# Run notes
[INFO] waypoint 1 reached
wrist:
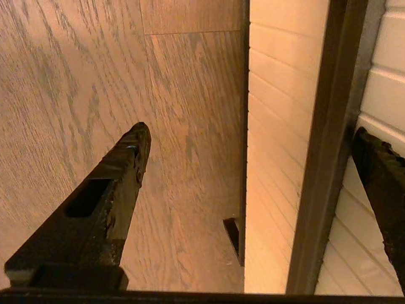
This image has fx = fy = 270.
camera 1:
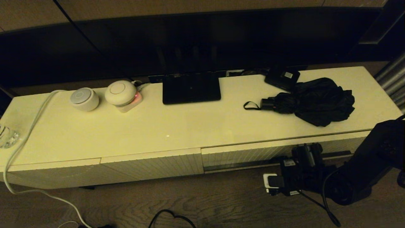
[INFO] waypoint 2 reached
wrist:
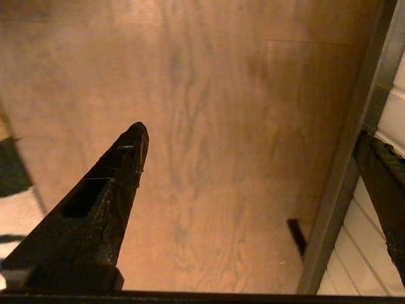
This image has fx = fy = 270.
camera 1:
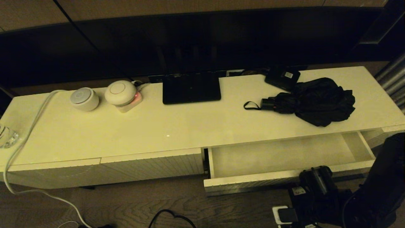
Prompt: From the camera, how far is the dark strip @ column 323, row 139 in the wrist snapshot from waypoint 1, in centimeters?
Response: The depth is 12.9 cm.

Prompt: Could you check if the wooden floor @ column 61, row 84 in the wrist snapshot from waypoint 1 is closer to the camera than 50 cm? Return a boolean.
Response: True

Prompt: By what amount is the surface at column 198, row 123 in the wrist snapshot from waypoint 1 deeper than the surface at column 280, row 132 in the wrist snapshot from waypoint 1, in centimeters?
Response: Roughly 19.7 cm.

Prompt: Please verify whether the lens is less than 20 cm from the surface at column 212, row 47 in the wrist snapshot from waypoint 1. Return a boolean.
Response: False

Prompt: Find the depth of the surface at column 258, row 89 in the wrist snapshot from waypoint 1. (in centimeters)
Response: 23.3 cm, roughly.

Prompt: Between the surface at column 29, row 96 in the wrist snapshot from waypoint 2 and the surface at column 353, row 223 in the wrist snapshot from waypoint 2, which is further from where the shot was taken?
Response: The more distant is the surface at column 29, row 96 in the wrist snapshot from waypoint 2.

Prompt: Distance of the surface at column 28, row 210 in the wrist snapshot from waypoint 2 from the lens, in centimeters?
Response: 47.0 cm.

